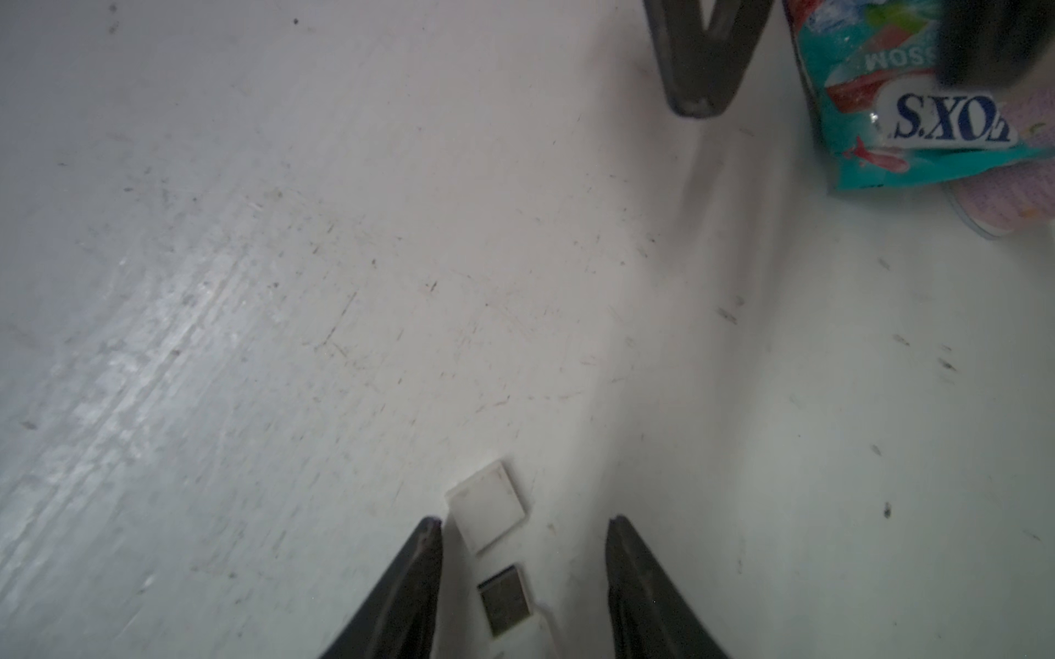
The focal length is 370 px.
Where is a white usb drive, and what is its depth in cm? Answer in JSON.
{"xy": [506, 602], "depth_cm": 10.2}
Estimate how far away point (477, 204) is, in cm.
12.8
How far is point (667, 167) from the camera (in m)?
0.164
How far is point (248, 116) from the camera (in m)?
0.110
